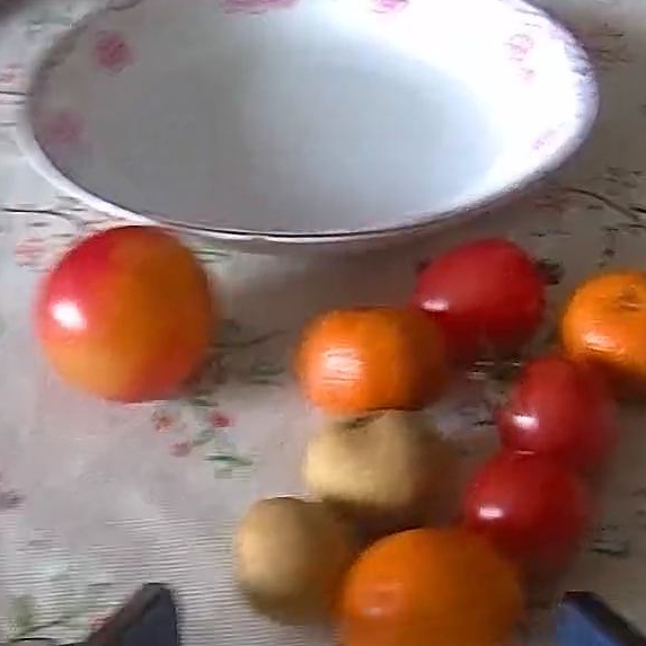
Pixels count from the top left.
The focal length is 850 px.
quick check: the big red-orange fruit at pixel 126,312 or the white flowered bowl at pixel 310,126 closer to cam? big red-orange fruit
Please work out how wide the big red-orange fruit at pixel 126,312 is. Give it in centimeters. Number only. 4
